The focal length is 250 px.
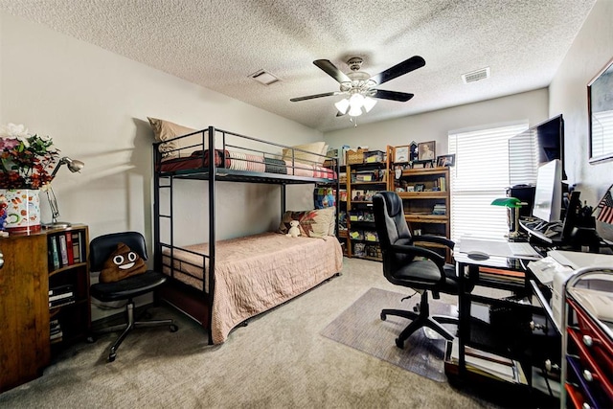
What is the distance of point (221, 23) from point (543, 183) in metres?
2.74

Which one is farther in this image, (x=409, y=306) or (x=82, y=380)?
(x=409, y=306)

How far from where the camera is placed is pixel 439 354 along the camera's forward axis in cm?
178

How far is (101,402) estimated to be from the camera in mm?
1396

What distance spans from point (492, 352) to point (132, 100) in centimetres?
356

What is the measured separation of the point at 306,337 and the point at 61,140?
2.59 meters

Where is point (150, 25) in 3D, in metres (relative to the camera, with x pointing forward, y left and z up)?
(1.98, 1.23, 1.42)

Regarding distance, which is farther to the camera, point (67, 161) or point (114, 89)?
point (114, 89)

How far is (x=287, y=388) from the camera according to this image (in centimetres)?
151

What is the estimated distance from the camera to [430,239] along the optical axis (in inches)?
95.5

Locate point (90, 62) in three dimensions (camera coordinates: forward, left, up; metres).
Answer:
(2.21, 1.92, 1.26)

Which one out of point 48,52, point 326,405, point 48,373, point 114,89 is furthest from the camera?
point 114,89

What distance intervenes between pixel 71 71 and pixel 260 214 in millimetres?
2556

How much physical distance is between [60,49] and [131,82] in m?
0.51

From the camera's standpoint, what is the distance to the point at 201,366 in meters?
1.70

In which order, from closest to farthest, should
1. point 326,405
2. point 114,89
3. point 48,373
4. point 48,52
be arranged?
point 326,405 → point 48,373 → point 48,52 → point 114,89

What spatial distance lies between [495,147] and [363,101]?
8.03ft

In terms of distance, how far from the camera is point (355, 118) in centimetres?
436

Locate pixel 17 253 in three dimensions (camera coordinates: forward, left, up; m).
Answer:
(1.53, 1.77, -0.30)

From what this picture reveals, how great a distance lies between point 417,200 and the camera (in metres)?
4.23

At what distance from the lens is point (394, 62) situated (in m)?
2.53

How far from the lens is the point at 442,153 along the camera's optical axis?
3.97 m
